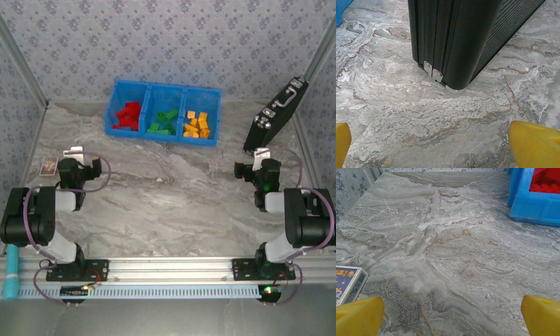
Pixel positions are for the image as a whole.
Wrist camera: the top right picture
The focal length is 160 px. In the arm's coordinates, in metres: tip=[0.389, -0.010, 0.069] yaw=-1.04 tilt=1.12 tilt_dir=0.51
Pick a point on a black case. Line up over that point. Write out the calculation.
Black case: pixel (477, 22)
Where the gripper would land: (428, 150)
Offset right in the picture: about 0.025 m
Offset up in the picture: about 0.043 m
Picture right, in the arm's axes = (cos(yaw), sin(yaw)) = (cos(-1.04), sin(-1.04)) = (0.506, -0.862)
Picture up, in the arm's axes = (-sin(yaw), cos(yaw)) = (0.862, 0.506)
Move = offset right * picture right + offset up * picture up = 0.025 * (0.506, -0.862) + 0.043 * (0.862, 0.506) = (0.050, 0.000) m
New position = tip + move = (0.389, -0.010) + (0.050, 0.000) = (0.439, -0.010) m
Length of the move = sqrt(0.050^2 + 0.000^2) = 0.050 m
Lined up to begin with (within 0.02 m)? 0.050 >= 0.02, so no
